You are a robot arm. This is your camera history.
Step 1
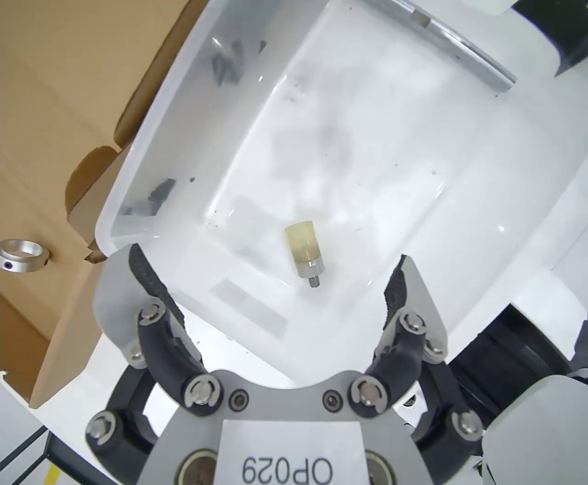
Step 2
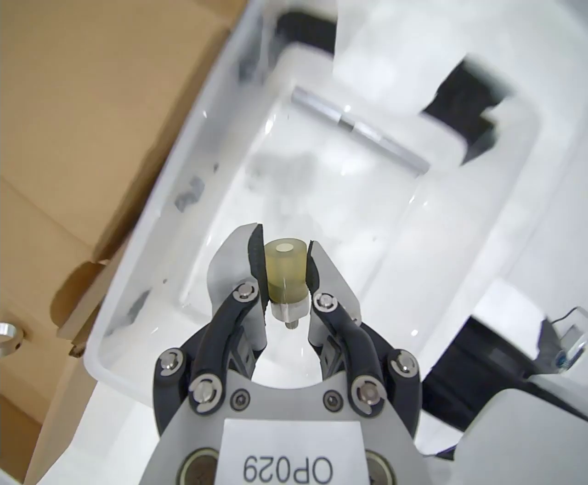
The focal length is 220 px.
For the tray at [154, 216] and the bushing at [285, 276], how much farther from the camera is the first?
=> About 2.9 centimeters
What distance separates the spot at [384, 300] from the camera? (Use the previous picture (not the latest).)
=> About 20.8 centimeters
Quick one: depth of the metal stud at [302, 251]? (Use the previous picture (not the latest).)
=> About 18.4 centimeters
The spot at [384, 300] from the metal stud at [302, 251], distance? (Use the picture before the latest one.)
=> About 9.6 centimeters
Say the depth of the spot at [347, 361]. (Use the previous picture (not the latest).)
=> About 22.4 centimeters
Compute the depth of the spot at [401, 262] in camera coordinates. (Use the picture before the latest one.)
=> About 11.3 centimeters
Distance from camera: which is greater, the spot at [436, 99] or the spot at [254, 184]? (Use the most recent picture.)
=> The spot at [254, 184]
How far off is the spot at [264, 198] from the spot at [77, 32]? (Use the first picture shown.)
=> About 19.0 centimeters
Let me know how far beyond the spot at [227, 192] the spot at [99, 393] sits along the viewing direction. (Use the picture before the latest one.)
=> About 5.7 centimeters
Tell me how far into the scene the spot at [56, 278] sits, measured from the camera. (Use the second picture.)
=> About 17.2 centimeters
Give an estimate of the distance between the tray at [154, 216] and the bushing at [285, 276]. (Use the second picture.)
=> About 9.5 centimeters
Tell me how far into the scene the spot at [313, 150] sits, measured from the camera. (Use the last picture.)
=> About 21.9 centimeters
